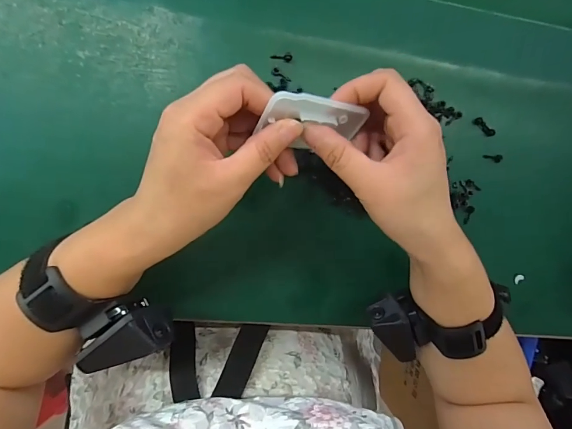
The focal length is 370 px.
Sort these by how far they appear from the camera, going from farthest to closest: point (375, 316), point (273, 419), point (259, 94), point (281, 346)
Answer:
point (281, 346) → point (375, 316) → point (273, 419) → point (259, 94)

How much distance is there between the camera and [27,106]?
0.960 ft

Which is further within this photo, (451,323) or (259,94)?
(451,323)

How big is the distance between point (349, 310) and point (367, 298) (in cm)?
2.0

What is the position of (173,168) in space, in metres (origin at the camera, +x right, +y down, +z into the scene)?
(-0.058, -0.024, 0.195)

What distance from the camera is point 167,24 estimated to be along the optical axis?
0.969ft

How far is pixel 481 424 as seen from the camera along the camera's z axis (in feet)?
0.932

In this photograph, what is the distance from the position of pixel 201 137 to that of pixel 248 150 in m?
0.027

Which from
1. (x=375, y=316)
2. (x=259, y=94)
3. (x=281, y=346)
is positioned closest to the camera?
(x=259, y=94)

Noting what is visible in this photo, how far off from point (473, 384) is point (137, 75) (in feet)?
1.218

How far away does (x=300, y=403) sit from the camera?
0.267 metres

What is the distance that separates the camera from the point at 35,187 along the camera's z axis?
0.989 ft

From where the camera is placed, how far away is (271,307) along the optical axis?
335 millimetres

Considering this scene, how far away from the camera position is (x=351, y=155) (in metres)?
0.221

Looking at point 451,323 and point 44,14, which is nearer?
point 451,323

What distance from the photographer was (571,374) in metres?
0.571

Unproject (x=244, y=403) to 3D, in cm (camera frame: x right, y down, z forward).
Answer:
(-2.9, 13.4, 26.3)

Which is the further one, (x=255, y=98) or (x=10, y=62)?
(x=10, y=62)

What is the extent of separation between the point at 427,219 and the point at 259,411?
17.4 centimetres

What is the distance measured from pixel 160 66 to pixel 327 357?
12.53 inches

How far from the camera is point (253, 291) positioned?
1.098 ft

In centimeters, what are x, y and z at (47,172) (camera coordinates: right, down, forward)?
(-18.6, -3.3, 30.3)

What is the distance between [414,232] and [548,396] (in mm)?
590
